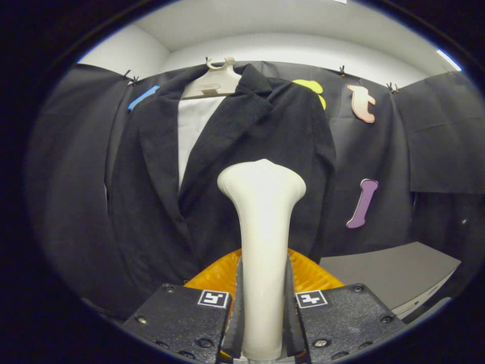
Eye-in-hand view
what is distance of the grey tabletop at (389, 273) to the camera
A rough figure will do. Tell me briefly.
Approximately 9 inches.
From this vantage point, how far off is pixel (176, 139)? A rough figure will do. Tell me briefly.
9 inches, roughly.
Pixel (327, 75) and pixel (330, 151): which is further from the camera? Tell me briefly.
Pixel (327, 75) is the farther one.
